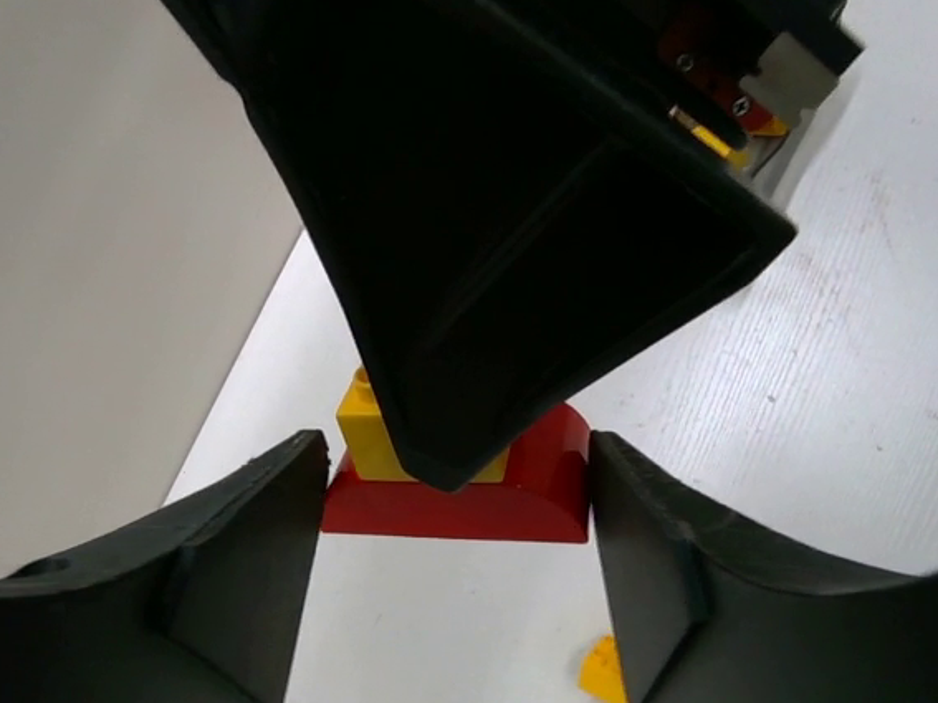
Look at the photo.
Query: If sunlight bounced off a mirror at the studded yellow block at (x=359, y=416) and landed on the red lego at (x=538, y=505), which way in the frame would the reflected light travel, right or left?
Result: Right
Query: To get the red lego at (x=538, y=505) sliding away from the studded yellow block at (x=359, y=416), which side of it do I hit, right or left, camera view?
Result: Left
